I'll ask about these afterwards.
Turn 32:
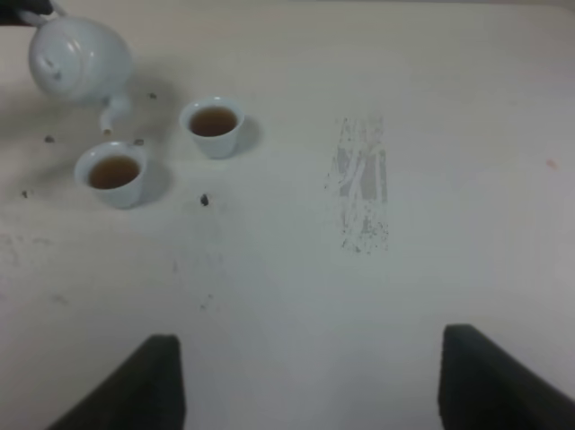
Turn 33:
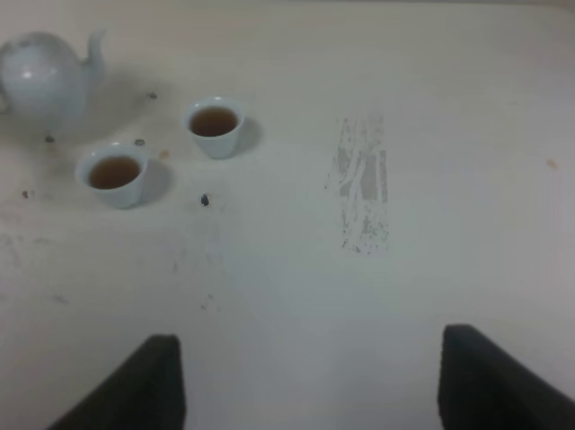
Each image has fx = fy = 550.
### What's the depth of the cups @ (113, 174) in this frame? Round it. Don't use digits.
Forty-seven centimetres

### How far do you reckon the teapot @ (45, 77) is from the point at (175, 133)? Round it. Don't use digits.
Fourteen centimetres

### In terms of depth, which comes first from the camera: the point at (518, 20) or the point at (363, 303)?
The point at (363, 303)

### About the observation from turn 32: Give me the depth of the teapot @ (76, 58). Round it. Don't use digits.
Forty-one centimetres

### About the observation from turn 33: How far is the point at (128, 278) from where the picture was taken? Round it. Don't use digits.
Forty-four centimetres

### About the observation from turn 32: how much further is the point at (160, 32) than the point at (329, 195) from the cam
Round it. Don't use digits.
Fifteen centimetres

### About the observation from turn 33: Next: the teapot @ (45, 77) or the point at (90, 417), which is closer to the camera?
The point at (90, 417)

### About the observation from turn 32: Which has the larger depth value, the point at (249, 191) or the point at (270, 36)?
The point at (270, 36)

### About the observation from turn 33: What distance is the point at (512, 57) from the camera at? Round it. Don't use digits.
Sixty-two centimetres

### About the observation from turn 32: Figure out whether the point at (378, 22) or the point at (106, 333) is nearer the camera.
The point at (106, 333)

